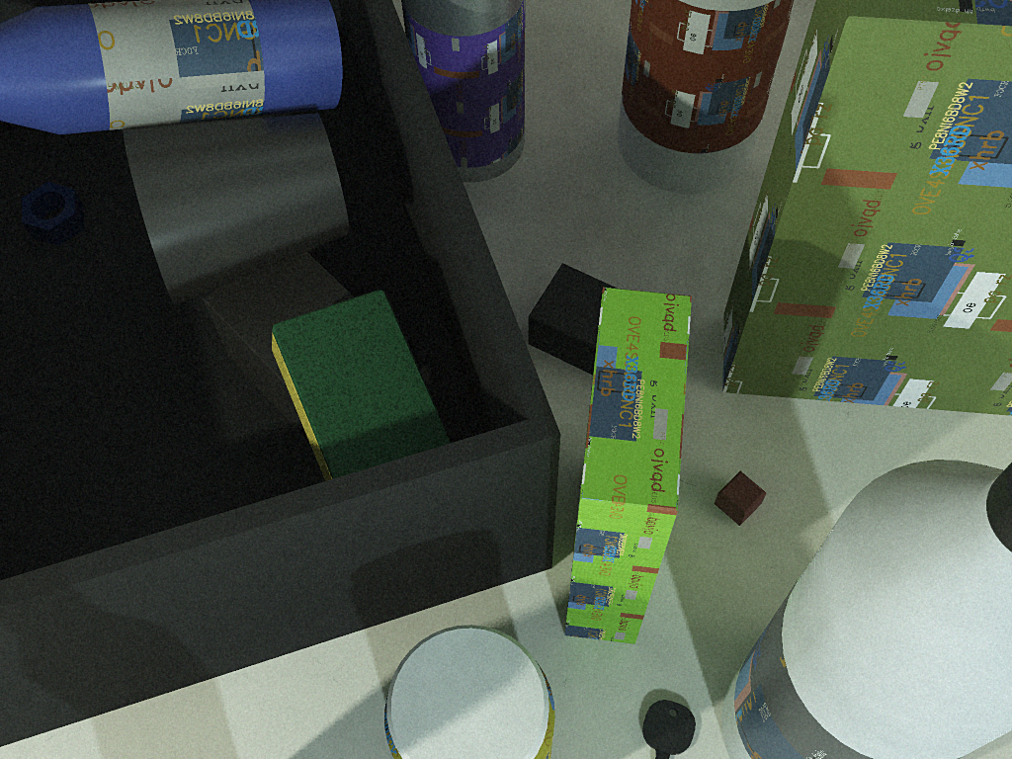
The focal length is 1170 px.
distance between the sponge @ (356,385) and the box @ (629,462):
0.17m
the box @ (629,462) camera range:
0.45m
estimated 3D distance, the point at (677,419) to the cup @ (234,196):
0.25m
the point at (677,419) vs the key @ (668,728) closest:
the point at (677,419)
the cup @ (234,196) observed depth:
0.57m
